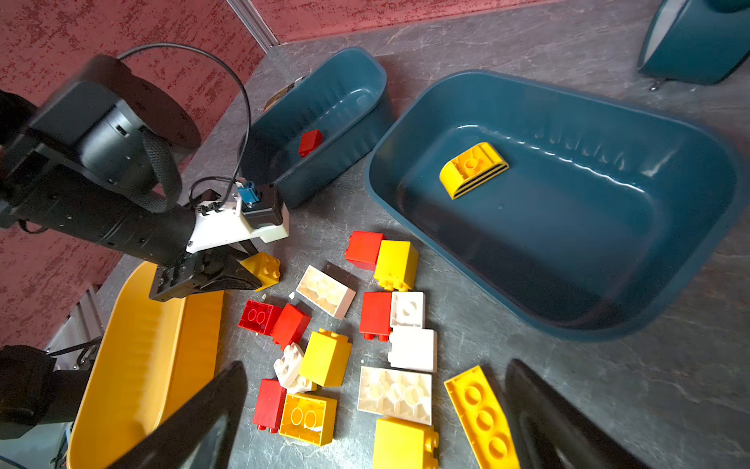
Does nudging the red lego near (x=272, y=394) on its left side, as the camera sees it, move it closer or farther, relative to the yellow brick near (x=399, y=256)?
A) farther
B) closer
B
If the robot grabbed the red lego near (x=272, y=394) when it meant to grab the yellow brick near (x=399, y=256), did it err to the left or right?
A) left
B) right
A
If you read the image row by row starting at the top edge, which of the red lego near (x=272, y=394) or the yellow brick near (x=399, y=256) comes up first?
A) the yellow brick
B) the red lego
A
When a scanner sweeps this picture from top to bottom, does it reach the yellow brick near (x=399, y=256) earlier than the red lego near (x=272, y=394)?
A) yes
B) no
A
